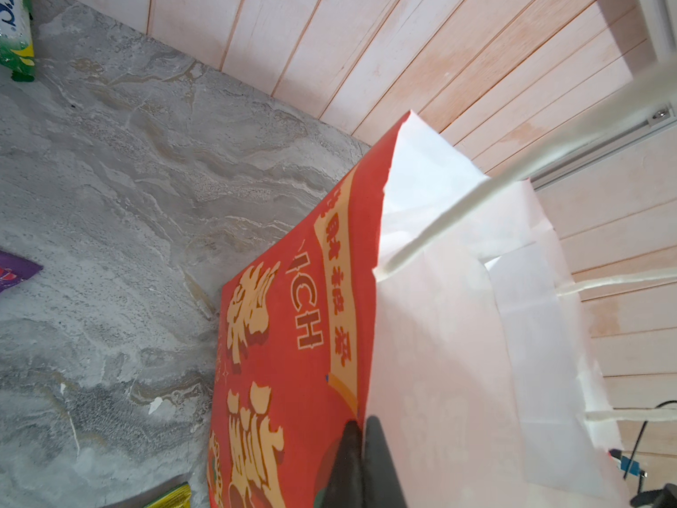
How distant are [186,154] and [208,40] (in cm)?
13.8

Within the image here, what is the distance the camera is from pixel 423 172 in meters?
0.14

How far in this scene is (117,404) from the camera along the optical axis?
250mm

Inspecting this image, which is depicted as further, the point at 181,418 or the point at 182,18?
the point at 182,18

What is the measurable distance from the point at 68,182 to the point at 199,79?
0.19m

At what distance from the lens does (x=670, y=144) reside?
18.93 inches

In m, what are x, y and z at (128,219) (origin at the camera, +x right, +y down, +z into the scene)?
(-0.195, -0.030, 0.297)

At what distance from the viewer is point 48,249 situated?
25.9 centimetres

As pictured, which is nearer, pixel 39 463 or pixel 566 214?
pixel 39 463

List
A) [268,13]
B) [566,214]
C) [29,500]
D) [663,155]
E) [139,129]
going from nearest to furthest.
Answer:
[29,500] → [139,129] → [268,13] → [663,155] → [566,214]

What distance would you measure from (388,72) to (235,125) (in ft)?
0.73

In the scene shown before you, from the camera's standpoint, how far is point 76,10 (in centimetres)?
33.4

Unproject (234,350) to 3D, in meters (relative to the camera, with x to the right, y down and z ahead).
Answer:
(-0.056, 0.050, 0.167)

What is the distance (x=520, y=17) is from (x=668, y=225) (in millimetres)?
426

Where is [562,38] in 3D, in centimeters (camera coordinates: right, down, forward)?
(30.8, -27.5, 39.3)

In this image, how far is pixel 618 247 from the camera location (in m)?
0.52

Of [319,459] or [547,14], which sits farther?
[547,14]

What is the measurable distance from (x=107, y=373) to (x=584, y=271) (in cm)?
75.4

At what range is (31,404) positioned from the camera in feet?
0.74

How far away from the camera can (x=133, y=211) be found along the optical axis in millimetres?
302

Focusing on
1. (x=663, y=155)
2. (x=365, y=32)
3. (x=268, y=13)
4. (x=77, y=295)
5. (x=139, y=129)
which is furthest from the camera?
(x=663, y=155)

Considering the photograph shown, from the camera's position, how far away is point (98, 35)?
0.34m

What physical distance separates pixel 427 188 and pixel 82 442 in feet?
0.98
